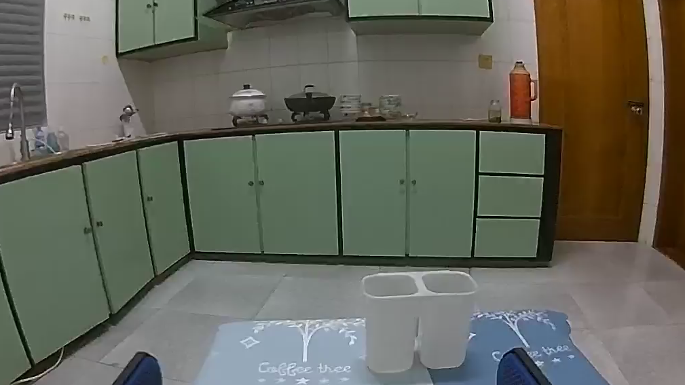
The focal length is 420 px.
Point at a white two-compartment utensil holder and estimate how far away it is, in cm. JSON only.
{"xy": [429, 305], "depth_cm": 52.1}
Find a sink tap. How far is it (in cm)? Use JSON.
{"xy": [17, 91], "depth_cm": 145.6}
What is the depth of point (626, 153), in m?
2.321
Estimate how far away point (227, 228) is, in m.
2.435
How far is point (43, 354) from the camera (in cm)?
128.8
